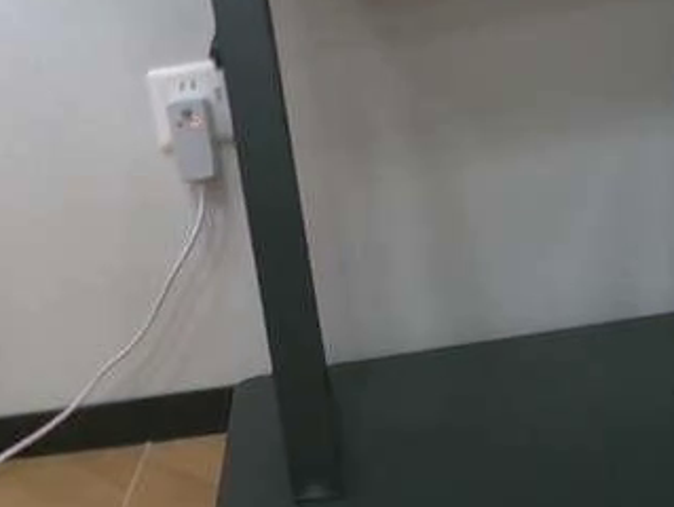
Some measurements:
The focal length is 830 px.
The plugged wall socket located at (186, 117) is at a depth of 900 millimetres.
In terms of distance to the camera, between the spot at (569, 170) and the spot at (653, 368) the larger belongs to the spot at (569, 170).
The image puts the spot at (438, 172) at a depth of 943 millimetres.
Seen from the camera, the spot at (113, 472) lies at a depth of 945 millimetres.
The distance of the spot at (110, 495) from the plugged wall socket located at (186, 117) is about 425 millimetres.
